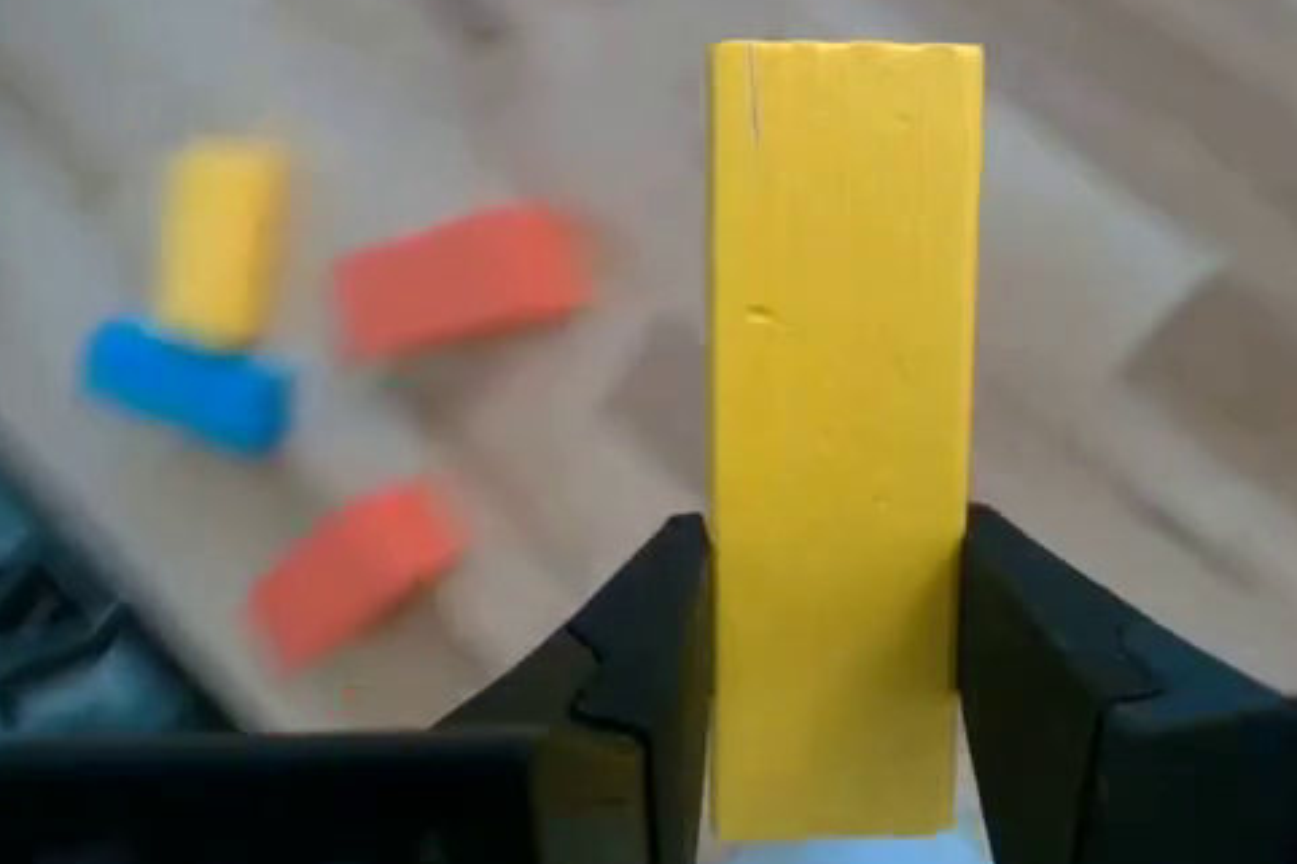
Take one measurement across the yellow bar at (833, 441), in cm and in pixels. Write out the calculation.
Real span ≈ 2.7 cm
Endpoints: (711, 441), (970, 441)
Apparent span = 970 - 711 = 259 px
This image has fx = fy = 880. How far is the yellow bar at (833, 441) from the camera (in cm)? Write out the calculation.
Distance = focal length · real span / apparent span = 880 · 2.7 / 259 = 9.2 cm
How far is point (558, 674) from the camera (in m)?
0.067
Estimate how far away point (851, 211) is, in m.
0.089
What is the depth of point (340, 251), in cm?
27.7
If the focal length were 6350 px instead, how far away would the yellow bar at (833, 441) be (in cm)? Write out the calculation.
Distance = focal length · real span / apparent span = 6350 · 2.7 / 259 = 66.2 cm
